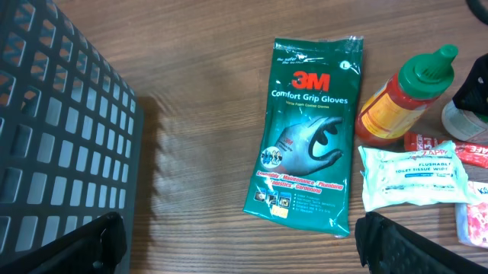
For this image, determine the depth of the green ribbed lid at (425, 75). (in centimetres)
21.2 cm.
Tell me the distance between the green ribbed lid at (425, 75) and the white packet at (419, 178). (in centimetres)
14.5 cm.
Is the bottle at (392, 110) small enough across to fit a 7 cm opening? Write 1 for yes and 0 for no.
1
What depth would a depth sensor at the camera report for the bottle at (392, 110), in centimetres?
25.9 cm.
what depth is the white packet at (419, 178) at
(in centimetres)
29.7 cm.
